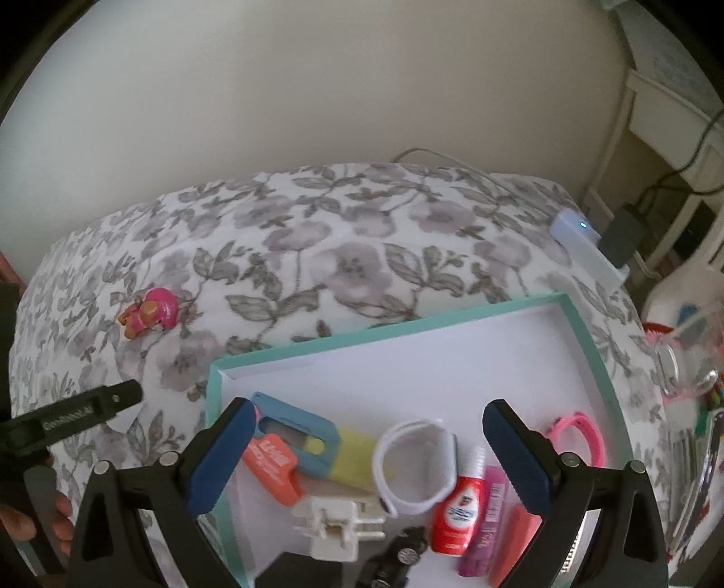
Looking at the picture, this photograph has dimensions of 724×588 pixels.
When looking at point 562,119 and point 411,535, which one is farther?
point 562,119

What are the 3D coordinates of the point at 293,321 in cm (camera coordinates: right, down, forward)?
(-6.0, 0.3, 22.3)

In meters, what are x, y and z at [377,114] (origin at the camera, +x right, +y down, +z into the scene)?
(0.016, -0.292, 0.320)

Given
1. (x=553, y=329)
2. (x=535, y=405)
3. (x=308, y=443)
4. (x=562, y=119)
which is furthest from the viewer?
(x=562, y=119)

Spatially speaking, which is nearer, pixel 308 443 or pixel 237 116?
pixel 308 443

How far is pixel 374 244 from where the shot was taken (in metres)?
0.27

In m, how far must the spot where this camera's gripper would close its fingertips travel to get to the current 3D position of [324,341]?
0.07

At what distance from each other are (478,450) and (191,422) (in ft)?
0.70

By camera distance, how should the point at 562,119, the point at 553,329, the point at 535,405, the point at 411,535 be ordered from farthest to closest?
the point at 562,119 > the point at 553,329 > the point at 535,405 > the point at 411,535

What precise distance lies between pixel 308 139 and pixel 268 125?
6.6cm

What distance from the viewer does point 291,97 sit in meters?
0.29

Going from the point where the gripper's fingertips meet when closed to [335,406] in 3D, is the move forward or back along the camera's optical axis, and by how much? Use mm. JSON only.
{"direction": "forward", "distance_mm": 55}

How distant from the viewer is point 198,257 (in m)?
0.27

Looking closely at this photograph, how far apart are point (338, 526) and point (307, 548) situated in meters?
0.06

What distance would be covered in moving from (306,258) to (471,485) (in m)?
0.23

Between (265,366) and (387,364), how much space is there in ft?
0.29

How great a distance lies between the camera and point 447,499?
0.14m

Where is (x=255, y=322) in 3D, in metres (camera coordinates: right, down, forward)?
(-0.094, 0.003, 0.224)

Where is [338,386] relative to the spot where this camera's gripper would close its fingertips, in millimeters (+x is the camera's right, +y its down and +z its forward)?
(-21, 11, 62)

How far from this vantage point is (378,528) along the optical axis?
0.391ft

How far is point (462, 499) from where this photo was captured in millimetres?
132

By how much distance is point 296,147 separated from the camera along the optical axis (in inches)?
14.03

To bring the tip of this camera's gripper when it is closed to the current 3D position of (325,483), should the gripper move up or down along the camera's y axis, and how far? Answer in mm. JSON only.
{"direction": "down", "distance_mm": 68}

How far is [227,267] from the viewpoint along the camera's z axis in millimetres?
257

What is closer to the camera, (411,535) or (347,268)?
(411,535)

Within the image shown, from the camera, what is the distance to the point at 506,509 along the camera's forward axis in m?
0.14

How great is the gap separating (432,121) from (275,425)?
423mm
